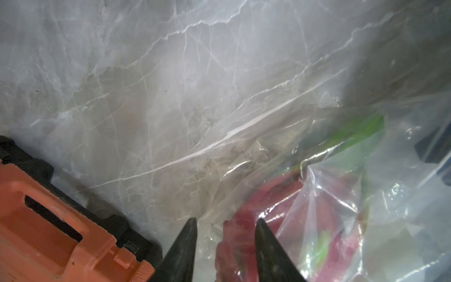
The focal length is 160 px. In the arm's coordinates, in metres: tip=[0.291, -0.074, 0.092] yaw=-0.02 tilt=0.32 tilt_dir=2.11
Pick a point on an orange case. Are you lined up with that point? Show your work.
Orange case: pixel (41, 256)
Spot straight below the gripper: (237, 172)
Offset right in the picture ≈ -0.206 m
Offset up in the picture ≈ -0.079 m
Picture right, in the arm's axes = (cos(yaw), sin(yaw)) = (cos(-0.02), sin(-0.02)) = (1.000, -0.020)
Picture up, in the arm's axes = (-sin(yaw), cos(yaw)) = (0.020, 1.000)
Move = offset right × picture right + offset up × picture up = -0.206 × (1.000, -0.020) + (-0.079) × (0.020, 1.000) = (-0.208, -0.075) m
Goal = tip + move = (0.291, -0.074) + (-0.208, -0.075) = (0.083, -0.149) m
Length of the move = √((-0.208)² + (-0.075)²) = 0.221 m
Lined up (within 0.02 m)? 0.221 ≥ 0.02, so no
